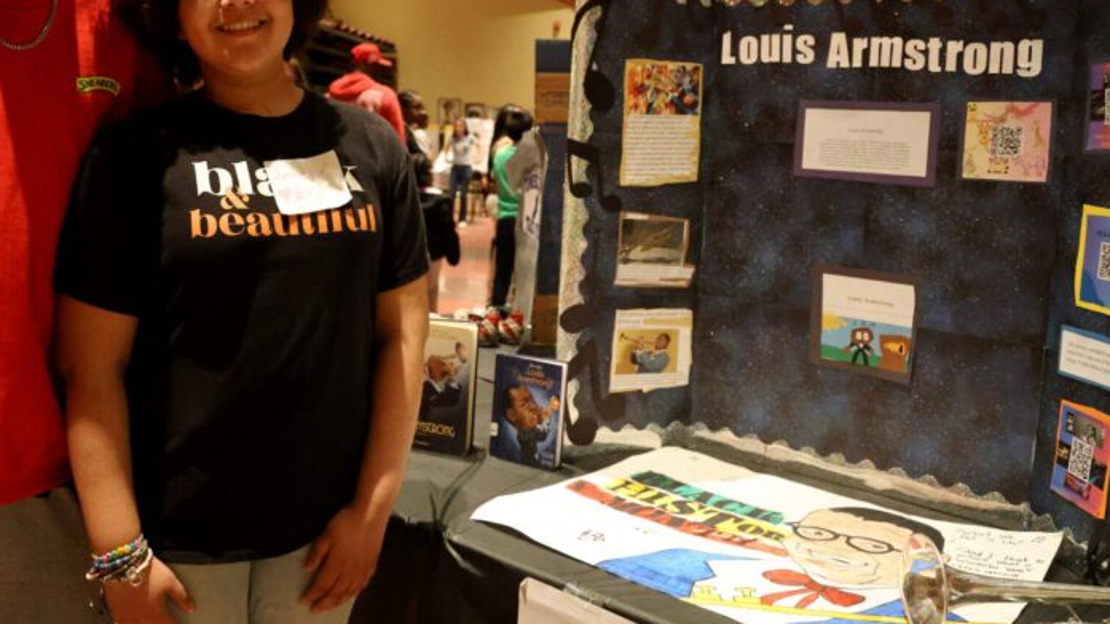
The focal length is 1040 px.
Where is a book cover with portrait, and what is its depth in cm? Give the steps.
Pixel: (447, 387)
Edges: (440, 452), (455, 319)
Apparent size = sqrt((455 - 440)^2 + (452 - 319)^2) = 134 px
Actual size ≈ 24.0 cm
Distance from the camera = focal length * actual size / apparent size = 1040 * 24.0 / 134 = 186.3 cm
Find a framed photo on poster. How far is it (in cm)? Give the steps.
Pixel: (868, 142)
Edges: (796, 139), (936, 146)
Apparent size = sqrt((936 - 796)^2 + (146 - 139)^2) = 140 px
Actual size ≈ 22.9 cm
Distance from the camera = focal length * actual size / apparent size = 1040 * 22.9 / 140 = 170.1 cm
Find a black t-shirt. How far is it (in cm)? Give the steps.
Pixel: (241, 313)
Edges: (241, 115), (241, 559)
Apparent size = 559 - 115 = 444 px
Actual size ≈ 58.2 cm
Distance from the camera = focal length * actual size / apparent size = 1040 * 58.2 / 444 = 136.3 cm
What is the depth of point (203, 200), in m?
1.353
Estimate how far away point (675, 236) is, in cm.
186.1
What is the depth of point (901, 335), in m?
1.675
